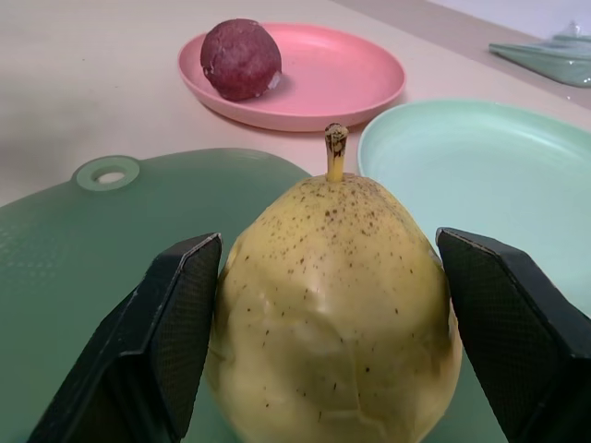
Is it the case that the surface at column 406, row 132 lies farther from the camera than the pale yellow pear at pixel column 337, row 314?
Answer:
yes
How far does the surface at column 346, row 417 lie from the point of view of this shot? A rough figure will do. Say it as you would aloud.
Answer:
seven centimetres
Need the closer of the surface at column 271, row 253 and the surface at column 522, row 65 to the camera.
Answer:
the surface at column 271, row 253
Distance, the surface at column 346, row 417 to the pale yellow pear at pixel column 337, row 314? A rough figure will do. Say it as you would aloud.
Answer:
two centimetres
How far do you reckon the surface at column 414, row 33 is from the surface at column 83, row 137? A rough figure will do. Say it as you would aloud.
Answer:
forty-three centimetres
Is the surface at column 414, row 33 further away from the camera than the surface at column 83, row 137?
Answer:
yes
Tell me how far it is between the surface at column 271, row 253 and the surface at column 406, row 132. A rough figure will do. Say it as you would aloud.
Answer:
twenty-two centimetres
Estimate the camera's range to the surface at column 579, row 187. A rough figure will do. Say it as you would aloud.
Answer:
twenty-four centimetres
